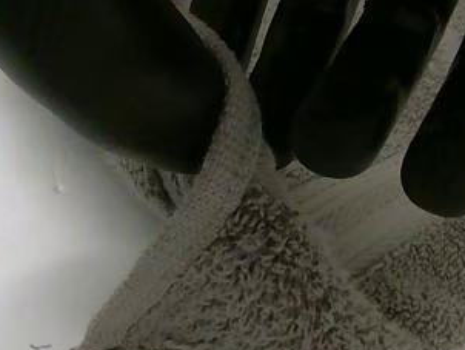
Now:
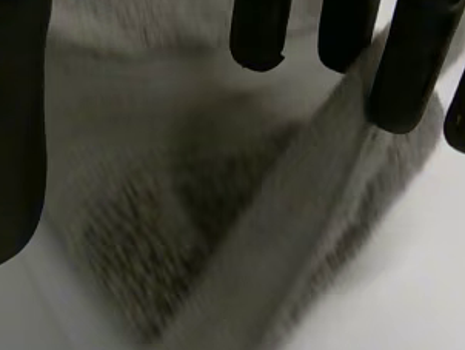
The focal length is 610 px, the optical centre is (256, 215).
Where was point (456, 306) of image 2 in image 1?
out of view
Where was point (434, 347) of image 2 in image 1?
out of view
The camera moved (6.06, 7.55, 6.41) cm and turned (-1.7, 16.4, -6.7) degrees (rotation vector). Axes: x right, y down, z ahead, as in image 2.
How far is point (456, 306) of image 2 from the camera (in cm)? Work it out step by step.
Match in image 1: out of view, so can't triangulate
Depth by eye: about 31.1 cm
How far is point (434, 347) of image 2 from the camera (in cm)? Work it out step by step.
Match in image 1: out of view, so can't triangulate
Depth by eye: about 28.8 cm
